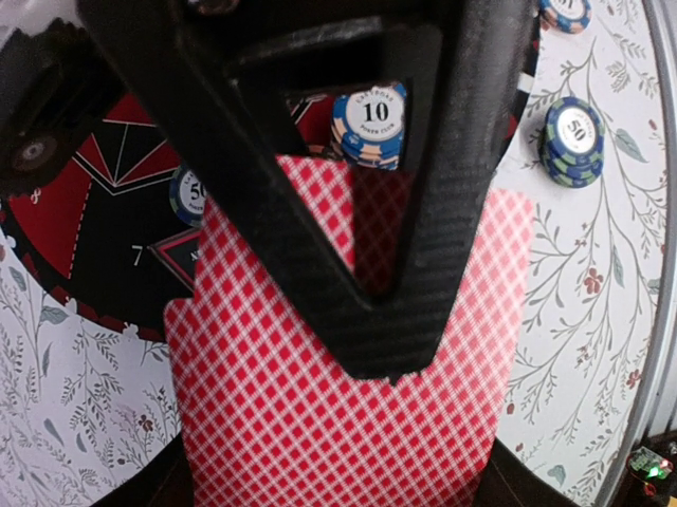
1. Check whether the distance from the camera to pixel (150, 205) is below 0.44 m. (Y/N)
Y
2. closer one? pixel (486, 365) / pixel (191, 252)
pixel (486, 365)
3. Work out how far pixel (548, 345) is from the camera's viewpoint. (Unit: m)
0.193
4. Give me the range from the camera to pixel (632, 382). (Unit: m)
0.189
5. Roughly how far is pixel (456, 314) from pixel (114, 456) in the actual scene? (Unit: m)
0.319
6. Depth estimate for pixel (114, 456), please. (Unit: m)
0.233
7. What's the camera's distance to pixel (456, 314)? (Unit: m)
0.061
8. dist pixel (150, 205) to pixel (191, 252)? (Unit: m)
0.043
